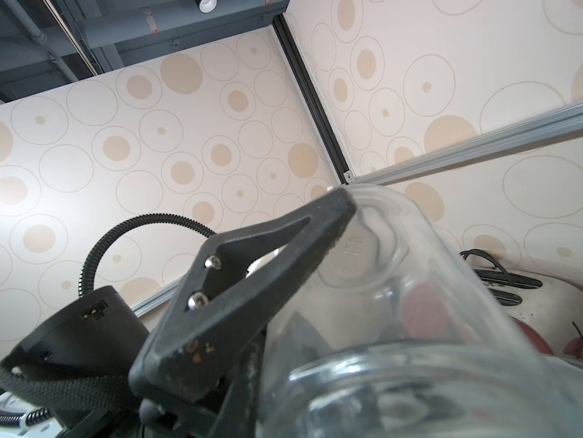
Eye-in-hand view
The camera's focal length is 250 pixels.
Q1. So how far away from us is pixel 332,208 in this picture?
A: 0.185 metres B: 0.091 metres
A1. B

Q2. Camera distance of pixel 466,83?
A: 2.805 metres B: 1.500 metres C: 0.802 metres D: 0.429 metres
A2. D

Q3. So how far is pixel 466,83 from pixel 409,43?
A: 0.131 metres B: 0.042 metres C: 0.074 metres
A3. A

